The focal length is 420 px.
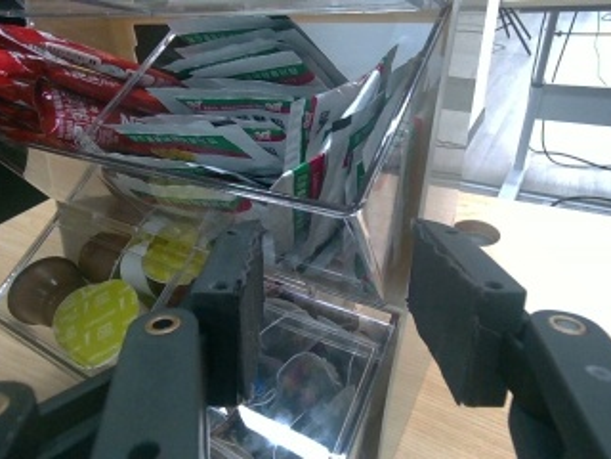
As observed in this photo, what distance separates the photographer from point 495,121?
7.688 feet

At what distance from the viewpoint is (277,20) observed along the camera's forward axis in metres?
0.174

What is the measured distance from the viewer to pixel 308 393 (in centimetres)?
21.9

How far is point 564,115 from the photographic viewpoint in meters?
1.614

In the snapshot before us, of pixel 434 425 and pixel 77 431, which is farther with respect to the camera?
pixel 434 425

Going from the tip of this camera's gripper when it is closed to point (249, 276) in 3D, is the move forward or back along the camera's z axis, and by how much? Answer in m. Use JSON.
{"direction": "back", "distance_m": 0.032}

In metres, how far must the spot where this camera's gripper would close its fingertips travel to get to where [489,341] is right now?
0.048

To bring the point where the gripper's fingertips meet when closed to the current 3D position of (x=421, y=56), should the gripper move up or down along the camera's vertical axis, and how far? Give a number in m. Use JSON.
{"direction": "up", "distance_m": 0.064}

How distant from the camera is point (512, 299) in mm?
71

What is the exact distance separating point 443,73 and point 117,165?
0.424 feet

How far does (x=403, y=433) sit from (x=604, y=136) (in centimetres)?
235.5

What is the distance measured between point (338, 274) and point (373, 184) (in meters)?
0.076

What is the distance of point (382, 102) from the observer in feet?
0.490

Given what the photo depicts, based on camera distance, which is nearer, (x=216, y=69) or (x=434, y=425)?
(x=216, y=69)

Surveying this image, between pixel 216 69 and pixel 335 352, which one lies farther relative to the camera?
pixel 335 352

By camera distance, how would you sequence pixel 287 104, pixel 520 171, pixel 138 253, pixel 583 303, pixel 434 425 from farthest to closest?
pixel 520 171
pixel 583 303
pixel 138 253
pixel 434 425
pixel 287 104

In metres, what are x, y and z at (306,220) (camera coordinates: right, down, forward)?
(0.000, -0.003, 0.167)

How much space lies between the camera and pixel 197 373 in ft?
0.190

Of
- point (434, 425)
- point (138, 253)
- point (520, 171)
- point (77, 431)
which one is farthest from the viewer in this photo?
point (520, 171)

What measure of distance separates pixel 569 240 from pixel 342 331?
0.319 m

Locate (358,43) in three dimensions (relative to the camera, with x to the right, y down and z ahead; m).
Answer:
(0.022, -0.080, 0.178)

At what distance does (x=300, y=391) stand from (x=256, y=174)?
0.394ft

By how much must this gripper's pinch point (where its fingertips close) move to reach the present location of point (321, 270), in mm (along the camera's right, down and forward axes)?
(-1, 12, 78)

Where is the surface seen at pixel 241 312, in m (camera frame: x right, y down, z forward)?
(-0.011, 0.015, 0.074)

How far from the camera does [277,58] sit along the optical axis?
0.183m

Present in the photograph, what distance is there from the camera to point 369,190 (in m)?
0.118

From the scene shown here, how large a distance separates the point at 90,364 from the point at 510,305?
233mm
